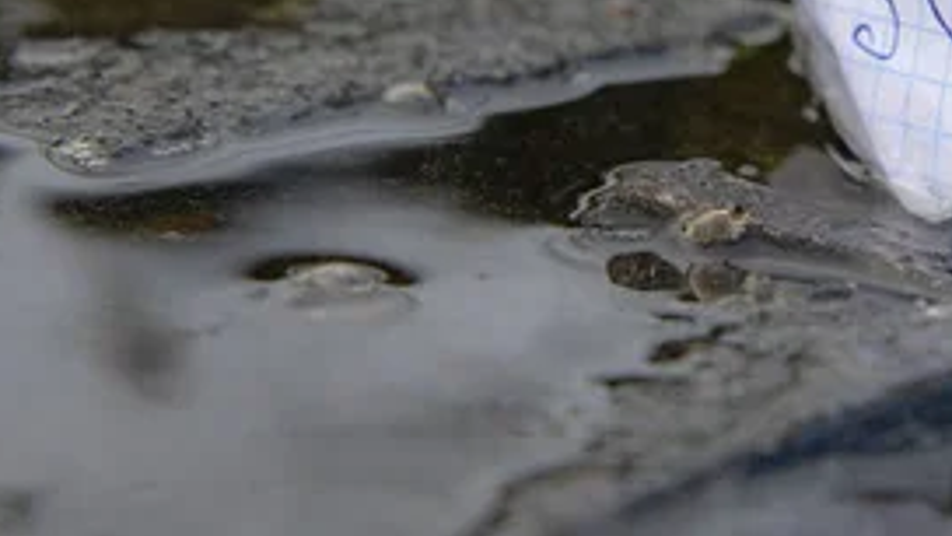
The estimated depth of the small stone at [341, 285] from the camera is 40 cm.
